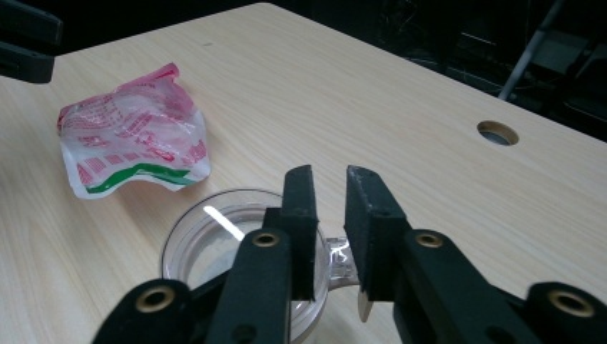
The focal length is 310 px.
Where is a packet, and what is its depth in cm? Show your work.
Location: (132, 132)
Opposite edges: (68, 170), (201, 115)
Span in pixels = √((201 − 68)² + (170 − 115)²) = 144 px
True span ≈ 13.0 cm
Depth = focal length × true span ÷ span in pixels = 310 × 13.0 ÷ 144 = 28.0 cm
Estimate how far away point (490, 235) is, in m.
0.281
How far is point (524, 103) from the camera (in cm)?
151.4
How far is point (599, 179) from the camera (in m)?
0.339
